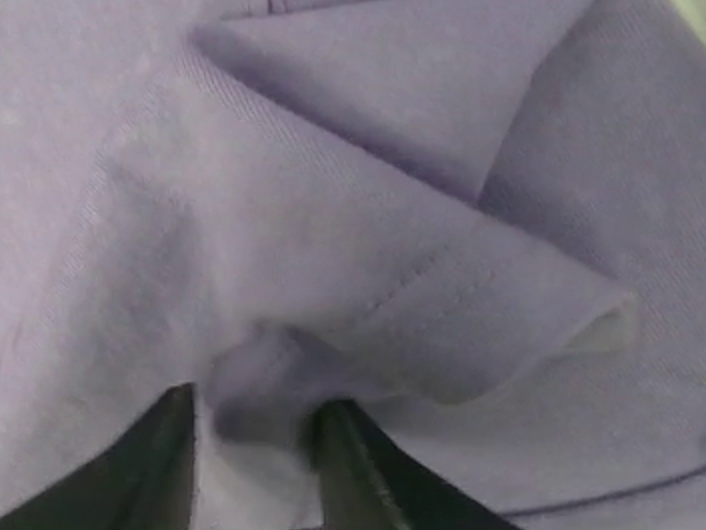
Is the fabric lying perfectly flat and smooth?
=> No, the fabric is folded and bunched up.
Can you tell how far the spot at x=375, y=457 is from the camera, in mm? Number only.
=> 106
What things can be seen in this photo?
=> A folded cloth and two gripper fingers
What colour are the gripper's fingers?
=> Dark grey or black
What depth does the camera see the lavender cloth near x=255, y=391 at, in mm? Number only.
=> 150
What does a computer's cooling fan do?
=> It moves air to carry heat away from the computer's parts.
